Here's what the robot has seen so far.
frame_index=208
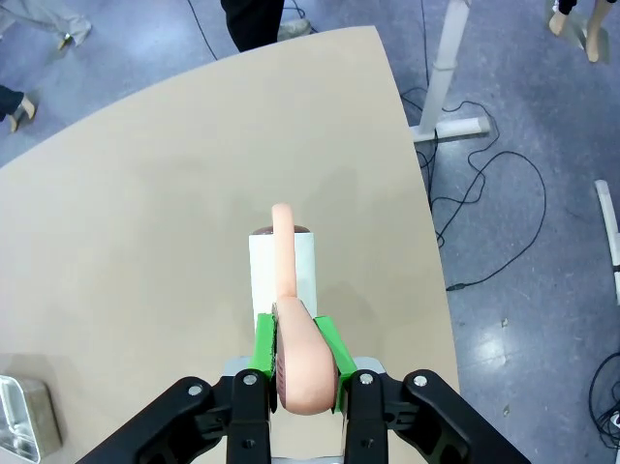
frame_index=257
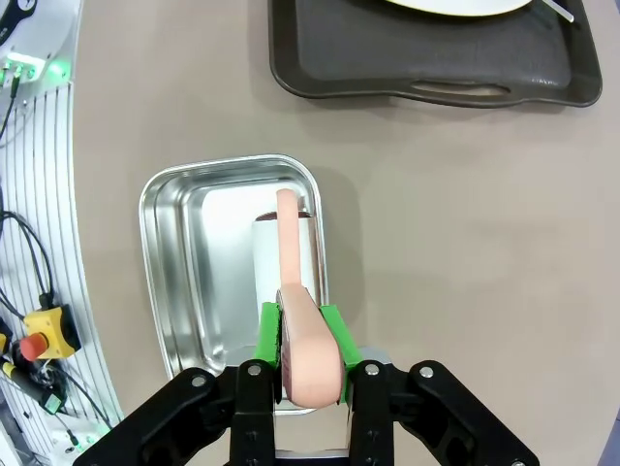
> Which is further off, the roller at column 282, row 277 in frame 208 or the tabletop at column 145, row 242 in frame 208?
The tabletop is the more distant one.
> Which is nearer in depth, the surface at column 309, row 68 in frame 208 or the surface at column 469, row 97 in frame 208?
The closer one is the surface at column 309, row 68 in frame 208.
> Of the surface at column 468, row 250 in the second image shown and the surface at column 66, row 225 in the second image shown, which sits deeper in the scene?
The surface at column 66, row 225 in the second image shown is more distant.
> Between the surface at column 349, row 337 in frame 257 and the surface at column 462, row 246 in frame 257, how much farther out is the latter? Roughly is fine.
My estimate is 5 inches.
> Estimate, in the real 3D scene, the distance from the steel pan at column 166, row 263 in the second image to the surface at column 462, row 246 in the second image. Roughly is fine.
My estimate is 9 inches.
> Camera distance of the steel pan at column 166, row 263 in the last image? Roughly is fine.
About 10 inches.
